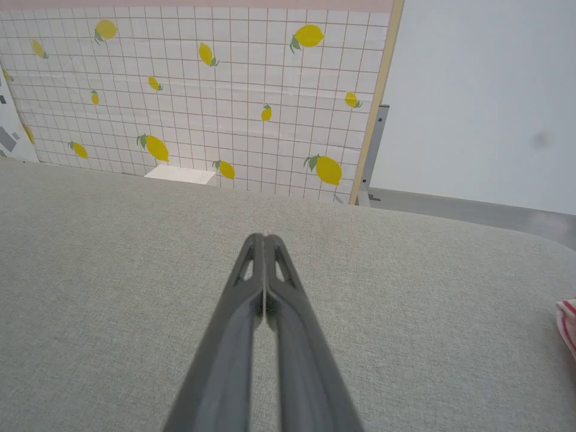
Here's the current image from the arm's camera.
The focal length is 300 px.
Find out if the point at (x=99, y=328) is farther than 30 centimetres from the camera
nope
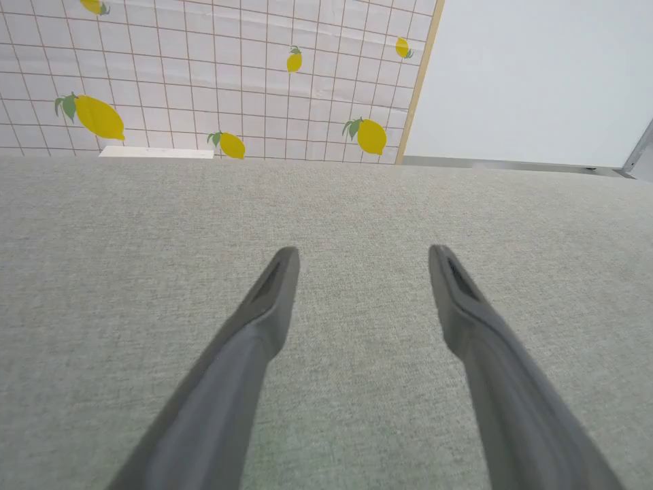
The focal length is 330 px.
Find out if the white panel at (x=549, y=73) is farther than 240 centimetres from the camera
nope
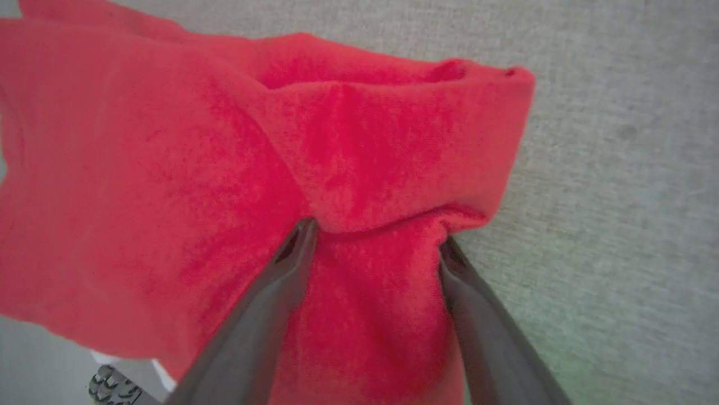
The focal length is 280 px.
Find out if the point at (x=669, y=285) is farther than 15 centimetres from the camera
nope
